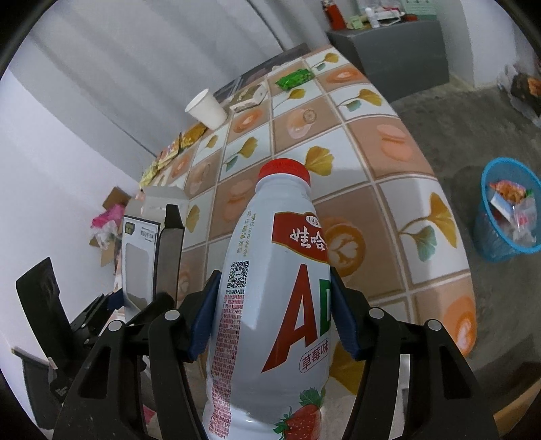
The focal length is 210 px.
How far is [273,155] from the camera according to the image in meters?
0.264

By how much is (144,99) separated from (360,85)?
127.5 cm

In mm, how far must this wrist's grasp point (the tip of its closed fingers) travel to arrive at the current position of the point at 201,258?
150

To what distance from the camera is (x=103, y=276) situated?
3.521 ft

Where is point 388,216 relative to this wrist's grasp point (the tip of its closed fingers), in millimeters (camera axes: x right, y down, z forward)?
(88, -42, 18)

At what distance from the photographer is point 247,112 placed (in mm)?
387

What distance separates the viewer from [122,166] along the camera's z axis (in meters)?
1.007

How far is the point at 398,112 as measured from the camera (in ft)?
2.460

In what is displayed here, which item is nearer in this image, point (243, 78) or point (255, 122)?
point (255, 122)

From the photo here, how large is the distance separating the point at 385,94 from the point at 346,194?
96.5 centimetres

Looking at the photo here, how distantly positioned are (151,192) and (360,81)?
1.097ft

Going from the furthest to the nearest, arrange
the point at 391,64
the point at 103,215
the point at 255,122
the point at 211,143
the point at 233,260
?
the point at 103,215 → the point at 391,64 → the point at 211,143 → the point at 255,122 → the point at 233,260

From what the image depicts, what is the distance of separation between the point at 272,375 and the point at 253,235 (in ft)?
0.216

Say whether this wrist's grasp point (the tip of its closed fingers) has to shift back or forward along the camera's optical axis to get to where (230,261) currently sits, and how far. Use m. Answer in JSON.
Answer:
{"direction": "back", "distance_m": 0.029}

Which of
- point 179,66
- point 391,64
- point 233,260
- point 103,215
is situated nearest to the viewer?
point 233,260

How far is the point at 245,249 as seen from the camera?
9.9cm

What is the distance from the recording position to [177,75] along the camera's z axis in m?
0.856

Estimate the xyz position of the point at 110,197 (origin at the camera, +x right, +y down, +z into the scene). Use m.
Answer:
(-1.171, -0.183, 1.120)

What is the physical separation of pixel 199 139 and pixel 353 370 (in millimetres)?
526

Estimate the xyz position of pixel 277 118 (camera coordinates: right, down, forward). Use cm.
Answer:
(0.3, -17.2, 31.0)

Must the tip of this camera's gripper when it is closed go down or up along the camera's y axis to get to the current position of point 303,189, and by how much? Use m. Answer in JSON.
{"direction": "up", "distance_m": 0.059}

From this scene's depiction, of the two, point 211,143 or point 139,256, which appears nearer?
point 139,256

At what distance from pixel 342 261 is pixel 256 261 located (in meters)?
0.086

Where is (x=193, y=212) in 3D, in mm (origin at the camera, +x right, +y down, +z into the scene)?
(-129, -17, 309)

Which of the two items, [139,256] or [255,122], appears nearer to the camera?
[139,256]

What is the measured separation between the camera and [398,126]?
192 mm

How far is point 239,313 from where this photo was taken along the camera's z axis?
0.082 metres
